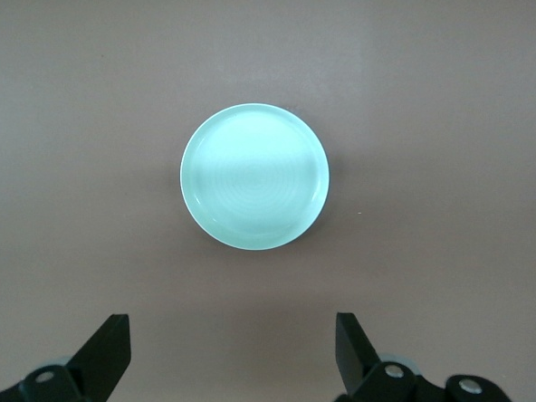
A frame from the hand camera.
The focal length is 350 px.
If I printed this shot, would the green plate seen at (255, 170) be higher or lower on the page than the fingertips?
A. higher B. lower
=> A
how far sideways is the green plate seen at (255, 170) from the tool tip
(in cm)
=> 1.0 centimetres right
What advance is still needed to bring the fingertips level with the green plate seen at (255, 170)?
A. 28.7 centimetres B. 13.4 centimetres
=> A
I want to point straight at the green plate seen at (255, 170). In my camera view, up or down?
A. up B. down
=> A
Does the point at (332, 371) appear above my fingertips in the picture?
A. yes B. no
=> B
